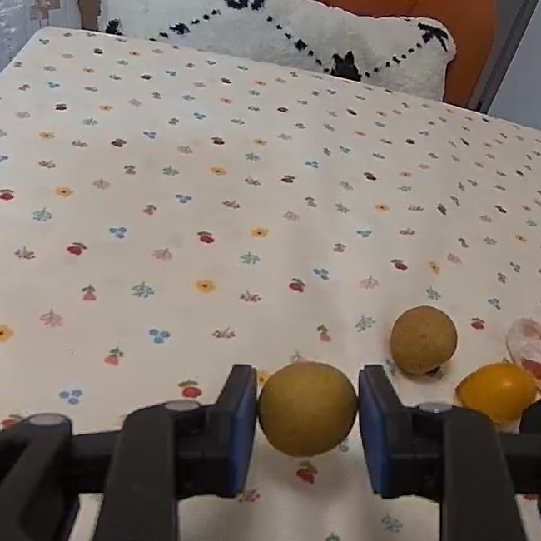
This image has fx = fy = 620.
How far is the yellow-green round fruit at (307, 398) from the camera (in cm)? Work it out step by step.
Physical span ≈ 2.3 cm
Opposite edges: (307, 361), (307, 456)
Span in pixels = 456 − 361 = 95 px
Distance = focal length × physical span ÷ span in pixels = 620 × 2.3 ÷ 95 = 15.0 cm
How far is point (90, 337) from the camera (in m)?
0.20
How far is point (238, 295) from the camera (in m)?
0.24
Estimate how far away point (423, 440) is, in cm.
10.6
